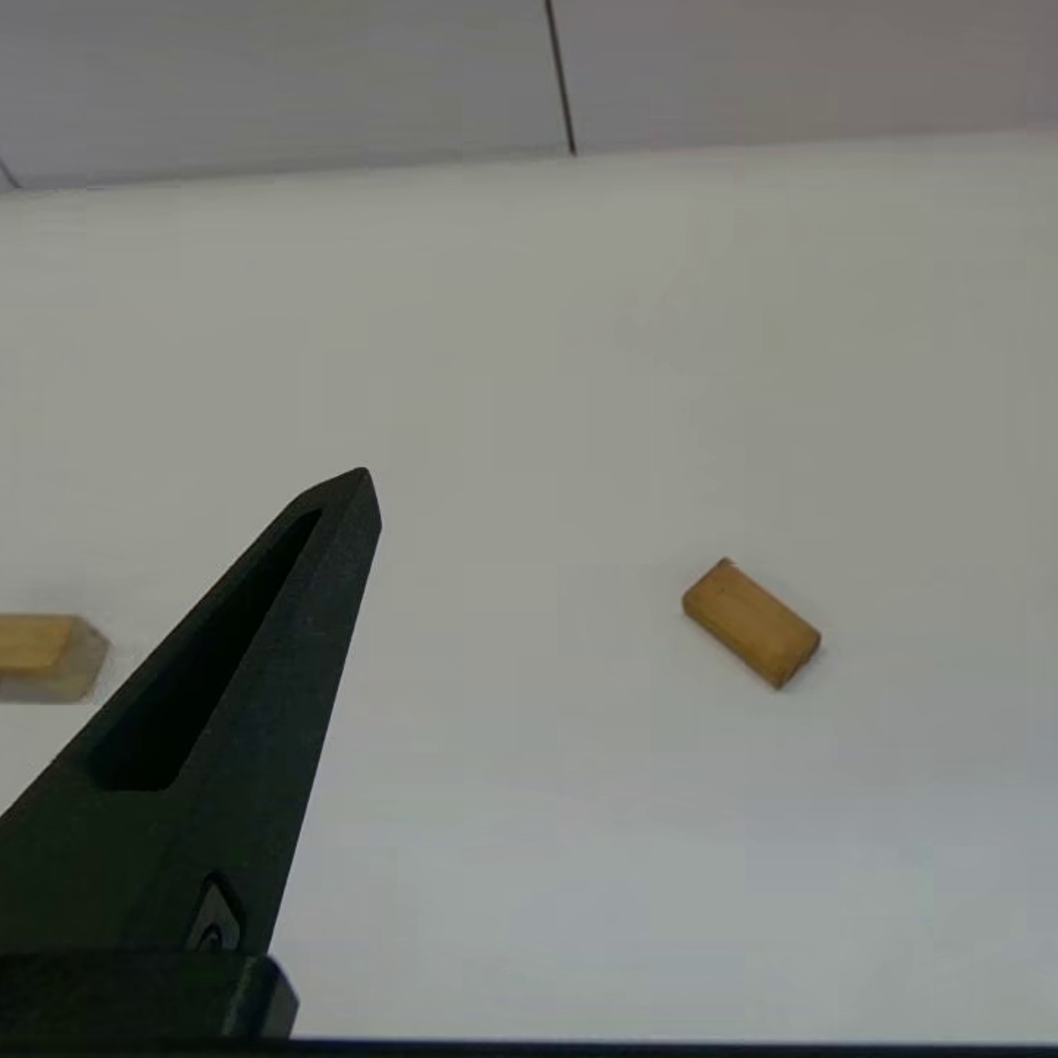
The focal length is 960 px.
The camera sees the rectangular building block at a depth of 0.436 m.
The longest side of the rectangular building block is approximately 0.063 m.
